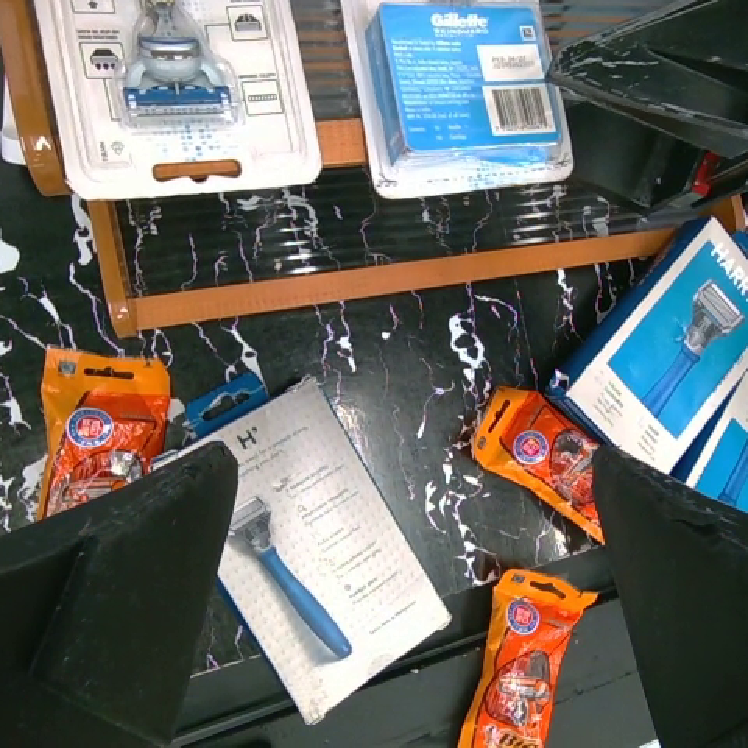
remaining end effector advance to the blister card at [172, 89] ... 167 mm
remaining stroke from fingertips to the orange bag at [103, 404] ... 144 mm
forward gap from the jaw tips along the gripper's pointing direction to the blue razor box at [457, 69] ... 205 mm
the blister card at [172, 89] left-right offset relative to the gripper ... left by 103 mm
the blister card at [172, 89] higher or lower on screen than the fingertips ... higher
